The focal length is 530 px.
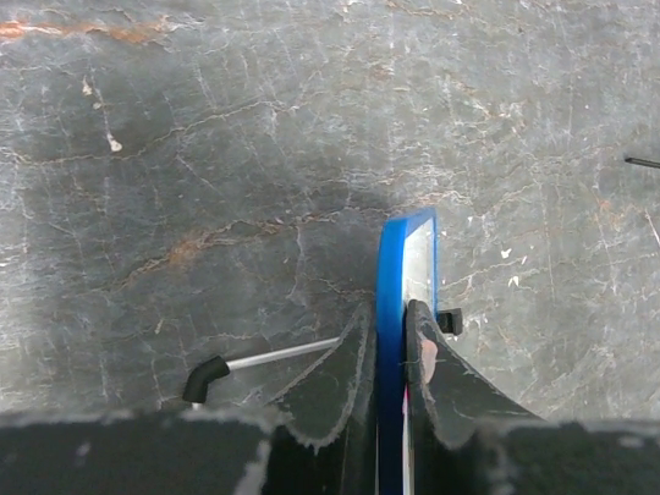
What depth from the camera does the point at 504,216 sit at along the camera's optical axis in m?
0.377

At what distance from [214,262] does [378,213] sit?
10.2cm

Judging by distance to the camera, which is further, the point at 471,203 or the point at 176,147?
the point at 471,203

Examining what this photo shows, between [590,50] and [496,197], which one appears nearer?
[496,197]

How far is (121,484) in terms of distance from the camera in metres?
0.034

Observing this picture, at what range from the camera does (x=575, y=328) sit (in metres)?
0.434

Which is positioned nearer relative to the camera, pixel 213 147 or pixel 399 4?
pixel 213 147

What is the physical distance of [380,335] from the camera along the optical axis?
11.7cm

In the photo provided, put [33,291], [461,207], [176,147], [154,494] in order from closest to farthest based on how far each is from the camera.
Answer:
[154,494], [33,291], [176,147], [461,207]

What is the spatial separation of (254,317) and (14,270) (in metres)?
0.107

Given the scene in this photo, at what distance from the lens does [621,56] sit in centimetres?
44.2

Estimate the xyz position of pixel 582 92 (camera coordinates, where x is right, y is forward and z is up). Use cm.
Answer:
(21.0, 41.6, 13.0)

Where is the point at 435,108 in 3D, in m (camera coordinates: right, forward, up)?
(0.069, 0.336, 0.090)

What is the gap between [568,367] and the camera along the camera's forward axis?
434 millimetres

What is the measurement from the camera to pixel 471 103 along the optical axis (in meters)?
0.351

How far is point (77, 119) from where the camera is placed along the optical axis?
0.779 ft

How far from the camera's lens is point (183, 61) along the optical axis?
25.7 cm

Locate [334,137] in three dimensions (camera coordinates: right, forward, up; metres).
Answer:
(0.003, 0.300, 0.062)

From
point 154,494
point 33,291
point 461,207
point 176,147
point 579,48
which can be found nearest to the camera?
point 154,494

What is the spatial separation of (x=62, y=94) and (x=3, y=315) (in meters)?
0.094

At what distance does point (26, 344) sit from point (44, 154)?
7.9 cm

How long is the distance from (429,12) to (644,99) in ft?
0.900

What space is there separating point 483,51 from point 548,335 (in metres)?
0.229
